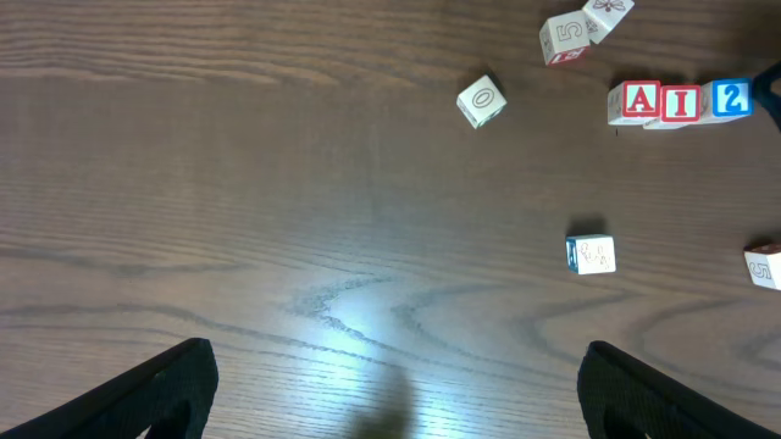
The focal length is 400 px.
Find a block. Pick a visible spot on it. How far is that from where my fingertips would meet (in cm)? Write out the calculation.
Where the fingertips would meet: pixel (389, 360), depth ≈ 9.5 cm
Block: pixel (481, 103), depth ≈ 33.6 cm
Forward = object depth - fingertip depth = 33.6 - 9.5 = 24.1 cm
Right of the fingertips ≈ 7.6 cm
Down from the fingertips ≈ -13.3 cm
Total distance = sqrt(forward^2 + right^2 + down^2) = sqrt(24.1^2 + 7.6^2 + (-13.3)^2) = 28.6 cm
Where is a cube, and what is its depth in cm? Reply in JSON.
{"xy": [565, 31], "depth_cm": 32.6}
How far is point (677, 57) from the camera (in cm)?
34.6
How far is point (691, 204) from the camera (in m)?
0.35
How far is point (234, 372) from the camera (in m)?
0.40
